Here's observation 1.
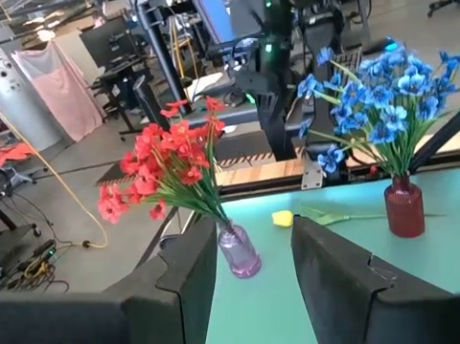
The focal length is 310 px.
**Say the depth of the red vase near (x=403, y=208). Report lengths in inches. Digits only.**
20.6

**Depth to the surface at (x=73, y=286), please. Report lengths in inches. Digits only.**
87.8

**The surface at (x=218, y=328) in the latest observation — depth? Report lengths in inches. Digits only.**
21.6

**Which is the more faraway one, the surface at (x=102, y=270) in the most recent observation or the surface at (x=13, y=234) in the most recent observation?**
surface at (x=13, y=234) in the most recent observation

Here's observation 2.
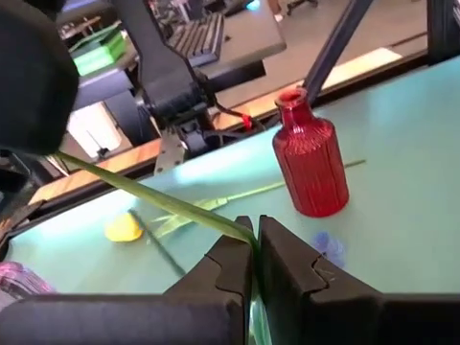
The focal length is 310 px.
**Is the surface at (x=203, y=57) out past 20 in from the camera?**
yes

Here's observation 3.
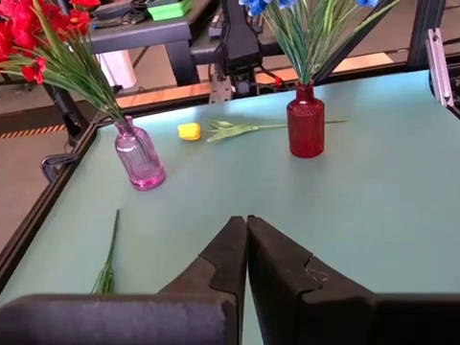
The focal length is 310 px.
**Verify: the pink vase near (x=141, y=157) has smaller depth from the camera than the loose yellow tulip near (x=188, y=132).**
yes

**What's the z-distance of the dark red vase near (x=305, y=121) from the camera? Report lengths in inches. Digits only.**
19.4

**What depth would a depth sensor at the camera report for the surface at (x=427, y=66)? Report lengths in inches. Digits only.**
24.8

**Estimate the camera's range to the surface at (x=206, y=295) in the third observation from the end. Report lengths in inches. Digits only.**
3.3

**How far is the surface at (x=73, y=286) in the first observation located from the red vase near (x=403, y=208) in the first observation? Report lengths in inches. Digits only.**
93.0

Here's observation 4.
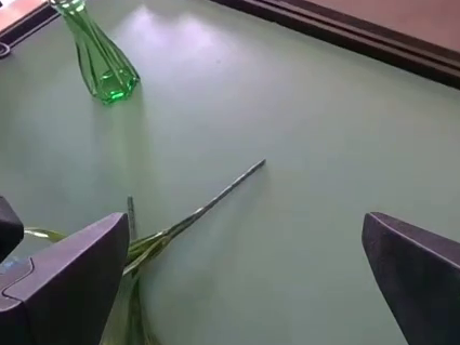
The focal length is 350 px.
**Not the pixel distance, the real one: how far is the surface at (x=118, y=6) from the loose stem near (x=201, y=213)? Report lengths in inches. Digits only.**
16.2

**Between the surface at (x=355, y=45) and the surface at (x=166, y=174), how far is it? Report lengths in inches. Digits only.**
10.6

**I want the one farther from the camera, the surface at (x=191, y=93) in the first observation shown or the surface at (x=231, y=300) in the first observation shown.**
surface at (x=191, y=93) in the first observation shown

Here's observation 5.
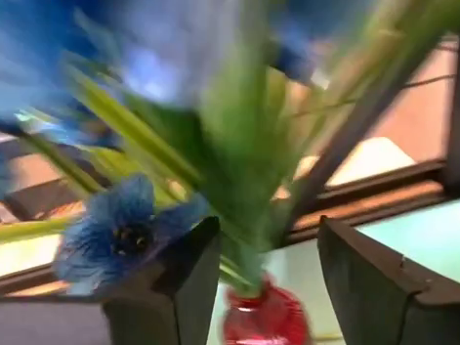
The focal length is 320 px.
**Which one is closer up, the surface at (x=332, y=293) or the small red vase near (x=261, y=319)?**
surface at (x=332, y=293)

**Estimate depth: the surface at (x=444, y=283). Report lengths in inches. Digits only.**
2.4

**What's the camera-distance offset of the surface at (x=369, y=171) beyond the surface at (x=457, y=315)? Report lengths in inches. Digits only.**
14.9

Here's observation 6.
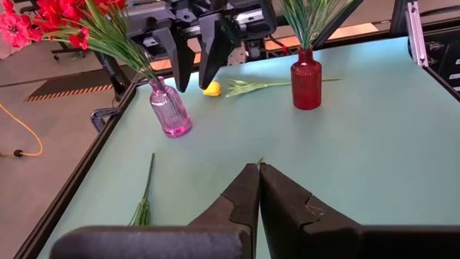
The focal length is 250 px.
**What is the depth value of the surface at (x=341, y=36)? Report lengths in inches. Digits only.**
26.5

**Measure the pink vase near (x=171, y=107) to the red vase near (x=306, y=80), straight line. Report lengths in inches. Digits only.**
10.7

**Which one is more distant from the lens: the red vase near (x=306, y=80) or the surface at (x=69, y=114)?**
surface at (x=69, y=114)

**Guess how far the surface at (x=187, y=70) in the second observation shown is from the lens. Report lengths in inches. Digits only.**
15.6

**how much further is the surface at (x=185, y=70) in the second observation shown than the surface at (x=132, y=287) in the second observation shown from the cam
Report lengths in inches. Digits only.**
2.4

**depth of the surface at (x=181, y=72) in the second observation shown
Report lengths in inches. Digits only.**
15.6

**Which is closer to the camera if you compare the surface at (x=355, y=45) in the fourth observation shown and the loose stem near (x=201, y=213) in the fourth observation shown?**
loose stem near (x=201, y=213) in the fourth observation shown

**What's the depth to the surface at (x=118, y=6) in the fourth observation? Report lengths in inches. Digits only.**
22.0

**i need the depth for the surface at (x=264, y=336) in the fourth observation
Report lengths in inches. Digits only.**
10.6

